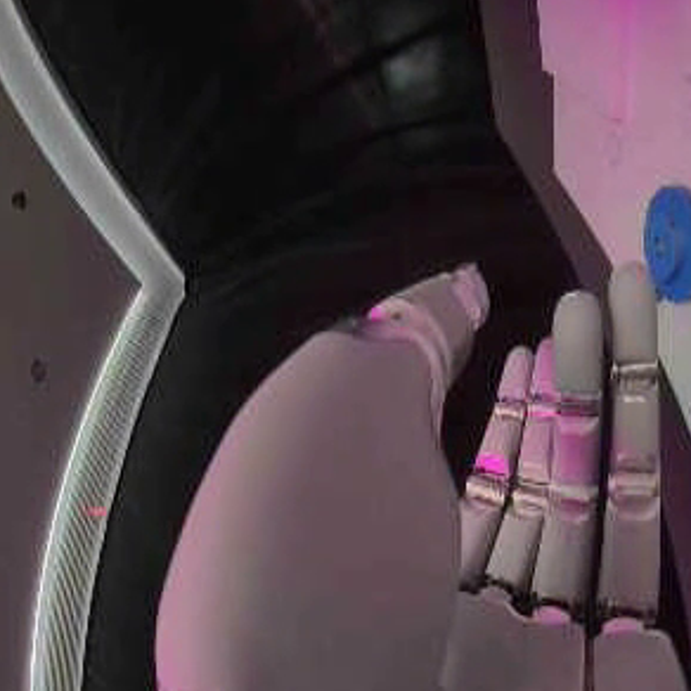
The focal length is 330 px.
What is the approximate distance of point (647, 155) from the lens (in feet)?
0.498

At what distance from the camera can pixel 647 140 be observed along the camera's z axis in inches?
5.77

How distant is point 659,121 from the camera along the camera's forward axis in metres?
0.127

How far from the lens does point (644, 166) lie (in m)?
0.159

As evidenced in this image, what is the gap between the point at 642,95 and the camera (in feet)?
0.448

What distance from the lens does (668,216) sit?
0.418ft
